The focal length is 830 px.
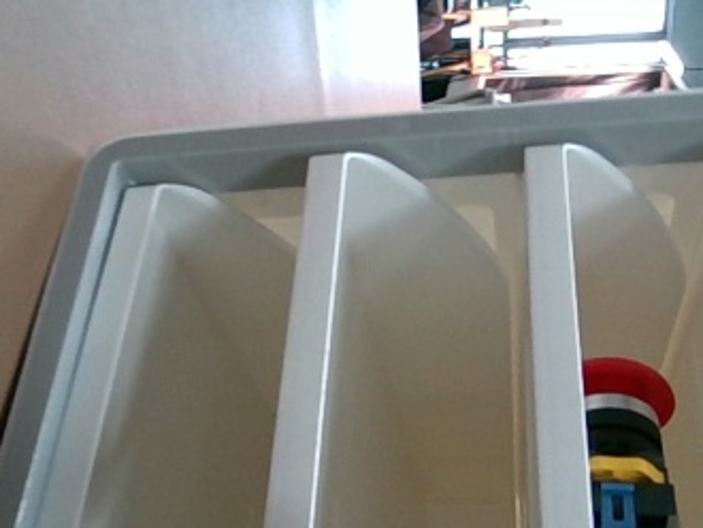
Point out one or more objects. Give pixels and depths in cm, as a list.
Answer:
- lowest drawer [186, 471]: 27.6 cm

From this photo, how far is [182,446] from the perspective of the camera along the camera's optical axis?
27.4 centimetres

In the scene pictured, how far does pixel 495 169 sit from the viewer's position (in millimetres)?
267

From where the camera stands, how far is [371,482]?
267 millimetres

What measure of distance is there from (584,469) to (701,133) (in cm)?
12.0

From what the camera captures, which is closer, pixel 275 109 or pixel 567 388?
pixel 567 388

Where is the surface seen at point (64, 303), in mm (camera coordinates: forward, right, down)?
(250, -86, 12)

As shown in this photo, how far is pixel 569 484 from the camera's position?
0.191m

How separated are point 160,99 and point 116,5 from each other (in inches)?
1.82

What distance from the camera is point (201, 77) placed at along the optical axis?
16.01 inches

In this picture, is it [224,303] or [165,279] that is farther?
[224,303]

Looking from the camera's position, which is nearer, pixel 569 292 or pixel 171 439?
pixel 569 292

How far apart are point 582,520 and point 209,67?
0.305m

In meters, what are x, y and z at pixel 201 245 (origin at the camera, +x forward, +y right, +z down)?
(0.281, -0.050, -0.005)

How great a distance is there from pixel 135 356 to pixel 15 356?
0.034 meters

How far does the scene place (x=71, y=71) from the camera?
282mm

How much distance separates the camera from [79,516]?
21.8 cm

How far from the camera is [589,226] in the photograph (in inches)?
10.42
